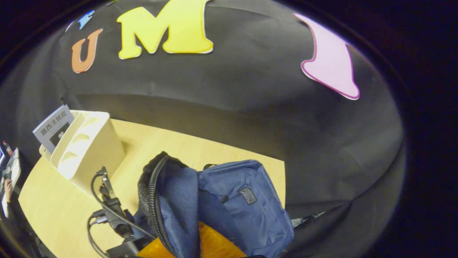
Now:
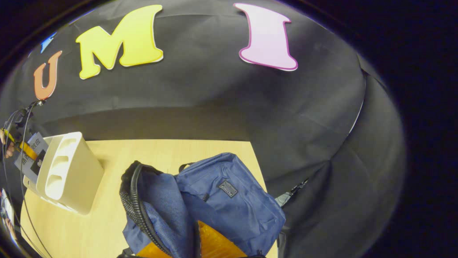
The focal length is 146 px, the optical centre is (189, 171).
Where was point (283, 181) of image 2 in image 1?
[301, 208]
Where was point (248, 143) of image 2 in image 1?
[282, 163]
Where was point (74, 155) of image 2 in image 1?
[96, 136]
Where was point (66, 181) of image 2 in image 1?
[82, 160]
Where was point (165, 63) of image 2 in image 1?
[214, 57]
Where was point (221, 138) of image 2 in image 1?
[255, 151]
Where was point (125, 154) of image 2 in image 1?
[152, 143]
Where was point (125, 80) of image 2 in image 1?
[167, 68]
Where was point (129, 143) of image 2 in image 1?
[159, 133]
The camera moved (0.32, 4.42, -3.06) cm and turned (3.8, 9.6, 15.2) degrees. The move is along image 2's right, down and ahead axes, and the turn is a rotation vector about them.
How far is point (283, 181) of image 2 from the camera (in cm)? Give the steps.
Match in image 1: (301, 208)
Lens distortion: too large to triangulate
Estimated depth ≈ 55.3 cm
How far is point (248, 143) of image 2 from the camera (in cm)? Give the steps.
Match in image 1: (282, 163)
Lens distortion: too large to triangulate
Estimated depth ≈ 55.5 cm
